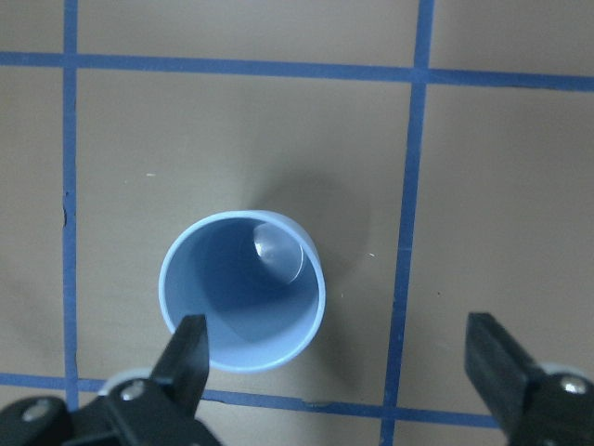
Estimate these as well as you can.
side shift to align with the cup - 0.057 meters to the left
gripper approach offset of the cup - 0.143 meters
